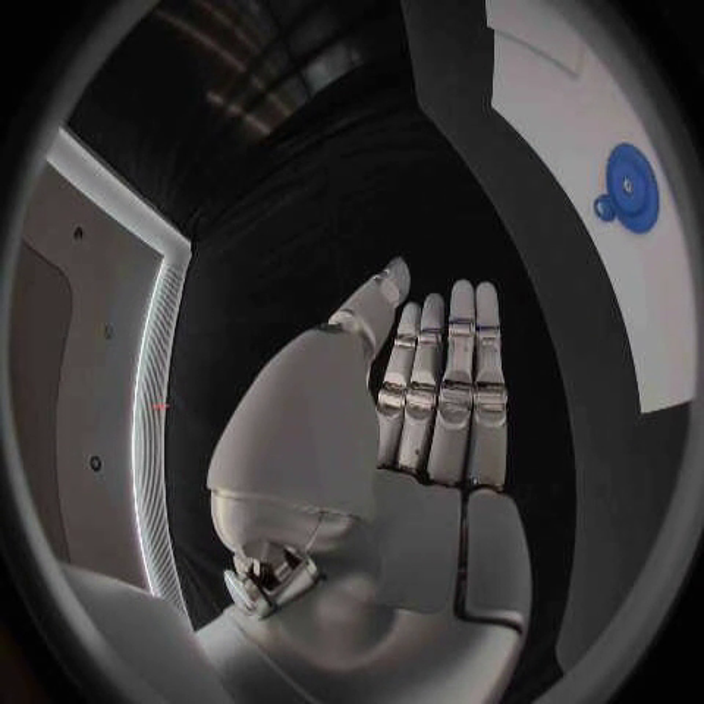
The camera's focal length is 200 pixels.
**Tell me which of point [401, 181] and point [521, 314] is more distant from the lens.
1) point [521, 314]
2) point [401, 181]**
2

**What distance is there between point [442, 217] and point [521, 314]?
1) 66.2 cm
2) 25.2 cm
3) 40.9 cm**
3

**Could you work out the distance between point [429, 189] and point [399, 192]?
1) 25.4 cm
2) 12.5 cm
3) 51.6 cm
4) 105.0 cm**
2

**What's the camera depth reading for point [427, 206]?
1) 34.4 cm
2) 69.5 cm**
2

